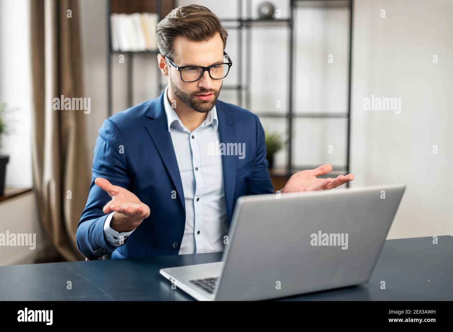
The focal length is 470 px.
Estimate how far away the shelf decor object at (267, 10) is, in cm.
342.6
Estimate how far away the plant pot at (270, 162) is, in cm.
342.2
